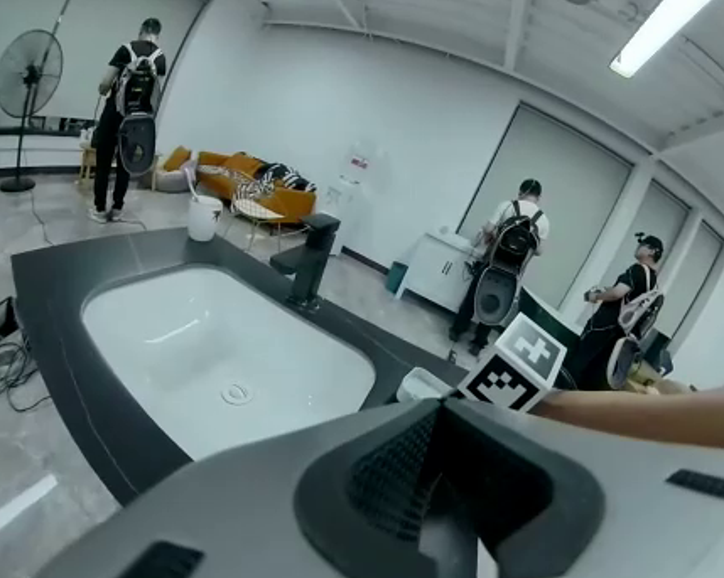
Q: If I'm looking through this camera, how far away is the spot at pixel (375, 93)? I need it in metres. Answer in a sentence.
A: The spot at pixel (375, 93) lies at roughly 2.67 meters from the camera.
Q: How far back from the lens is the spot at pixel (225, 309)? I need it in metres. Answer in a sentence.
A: The distance from the camera to the spot at pixel (225, 309) is 0.53 meters.
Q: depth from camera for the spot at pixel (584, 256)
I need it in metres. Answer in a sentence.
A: From the viewpoint of this photo, the spot at pixel (584, 256) is 2.23 meters away.
